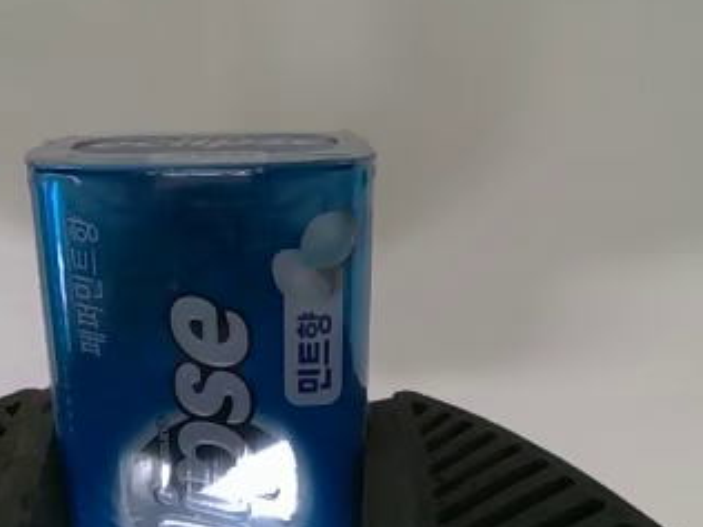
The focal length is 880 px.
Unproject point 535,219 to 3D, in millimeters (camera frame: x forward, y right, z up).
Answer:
(182, 37, 9)

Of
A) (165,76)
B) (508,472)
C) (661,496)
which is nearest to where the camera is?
(508,472)

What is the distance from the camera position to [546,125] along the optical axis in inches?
7.05

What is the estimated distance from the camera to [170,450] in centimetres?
10.1

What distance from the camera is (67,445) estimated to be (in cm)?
10.0

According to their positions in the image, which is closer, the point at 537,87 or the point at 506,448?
the point at 506,448

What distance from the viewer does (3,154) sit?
16.9 centimetres

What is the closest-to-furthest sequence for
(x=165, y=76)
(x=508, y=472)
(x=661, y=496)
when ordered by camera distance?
(x=508, y=472)
(x=165, y=76)
(x=661, y=496)

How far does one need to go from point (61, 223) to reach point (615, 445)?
141mm

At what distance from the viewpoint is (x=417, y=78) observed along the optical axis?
0.175 m

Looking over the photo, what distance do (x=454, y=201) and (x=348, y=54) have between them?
0.036 meters

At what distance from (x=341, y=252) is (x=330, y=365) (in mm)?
13

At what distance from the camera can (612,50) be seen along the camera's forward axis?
178 millimetres

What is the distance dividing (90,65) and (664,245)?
12.0cm

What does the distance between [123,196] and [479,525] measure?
0.166 ft

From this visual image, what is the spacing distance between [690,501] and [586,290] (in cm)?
5.7

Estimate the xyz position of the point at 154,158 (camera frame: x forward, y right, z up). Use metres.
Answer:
(0.094, -0.021, 0.011)

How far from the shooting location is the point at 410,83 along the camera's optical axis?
175mm

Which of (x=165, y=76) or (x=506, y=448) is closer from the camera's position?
(x=506, y=448)

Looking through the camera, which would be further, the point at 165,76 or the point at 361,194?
the point at 165,76

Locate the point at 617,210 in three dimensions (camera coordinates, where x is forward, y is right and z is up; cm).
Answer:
(18.4, 5.4, 1.0)

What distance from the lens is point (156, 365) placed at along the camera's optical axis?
98mm

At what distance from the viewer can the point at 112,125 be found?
170 millimetres
